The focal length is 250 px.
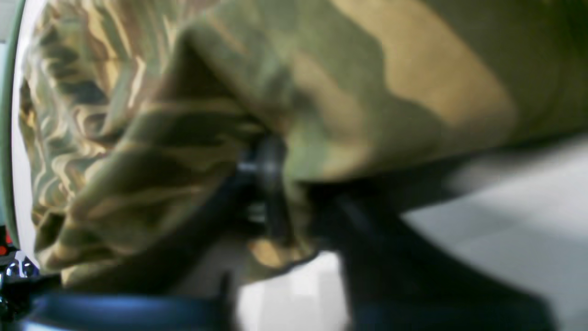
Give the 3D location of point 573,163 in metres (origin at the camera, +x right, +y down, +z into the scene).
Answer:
(0.078, -0.001, 0.069)

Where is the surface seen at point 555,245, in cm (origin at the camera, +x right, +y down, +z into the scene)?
(7.8, 2.4, 7.4)

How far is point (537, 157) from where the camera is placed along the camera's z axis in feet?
0.235

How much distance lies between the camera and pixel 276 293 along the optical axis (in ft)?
0.433

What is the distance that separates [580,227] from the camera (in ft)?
0.233

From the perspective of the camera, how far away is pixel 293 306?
0.415 ft

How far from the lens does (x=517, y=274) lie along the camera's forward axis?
0.076 m

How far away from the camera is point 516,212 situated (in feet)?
0.246

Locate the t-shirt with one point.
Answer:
(367, 92)

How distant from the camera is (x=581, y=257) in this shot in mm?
71

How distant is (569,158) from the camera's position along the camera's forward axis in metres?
0.069
